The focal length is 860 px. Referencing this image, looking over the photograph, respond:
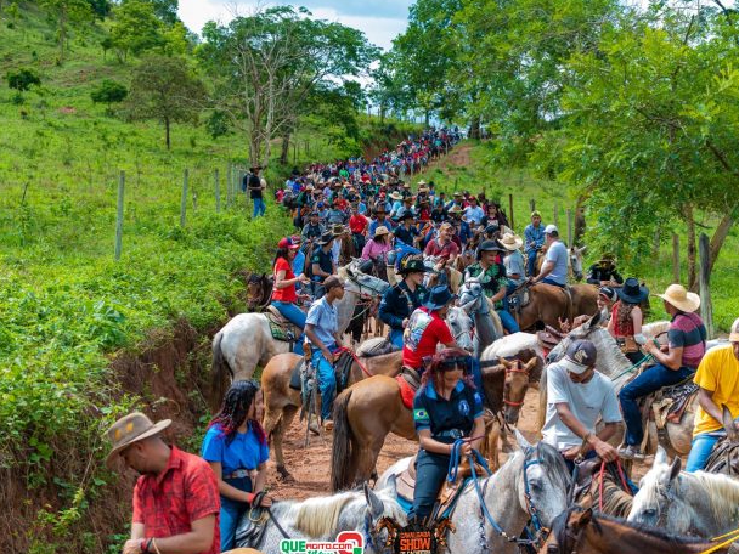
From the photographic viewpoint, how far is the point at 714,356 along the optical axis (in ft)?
22.7

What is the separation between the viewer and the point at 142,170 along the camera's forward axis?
101ft

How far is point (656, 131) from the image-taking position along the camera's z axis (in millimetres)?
14959

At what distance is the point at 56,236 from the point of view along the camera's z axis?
16.7 m

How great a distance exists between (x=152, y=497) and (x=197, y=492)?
0.26m

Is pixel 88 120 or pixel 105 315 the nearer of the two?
pixel 105 315

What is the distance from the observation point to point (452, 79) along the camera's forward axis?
103ft

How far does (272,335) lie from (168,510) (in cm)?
759

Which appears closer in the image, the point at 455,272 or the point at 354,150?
the point at 455,272

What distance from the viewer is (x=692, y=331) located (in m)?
8.34

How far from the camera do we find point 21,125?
1361 inches

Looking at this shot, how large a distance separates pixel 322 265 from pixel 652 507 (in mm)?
11209

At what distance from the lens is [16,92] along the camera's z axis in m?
42.1

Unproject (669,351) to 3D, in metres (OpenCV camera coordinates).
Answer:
(2.98, 0.74, 8.52)

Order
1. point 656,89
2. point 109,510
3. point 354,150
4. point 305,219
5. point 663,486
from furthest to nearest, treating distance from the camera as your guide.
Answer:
1. point 354,150
2. point 305,219
3. point 656,89
4. point 109,510
5. point 663,486

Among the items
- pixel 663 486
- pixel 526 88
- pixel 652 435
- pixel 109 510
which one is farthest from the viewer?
pixel 526 88

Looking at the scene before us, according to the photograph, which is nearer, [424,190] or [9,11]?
[424,190]

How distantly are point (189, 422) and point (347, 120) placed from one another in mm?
37224

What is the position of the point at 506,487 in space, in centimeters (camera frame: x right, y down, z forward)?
(95, 146, 591)

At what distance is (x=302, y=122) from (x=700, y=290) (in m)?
36.3

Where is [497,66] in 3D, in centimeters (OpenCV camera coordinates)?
(426, -701, 2853)

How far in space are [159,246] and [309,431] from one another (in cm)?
676

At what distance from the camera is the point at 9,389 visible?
23.1ft
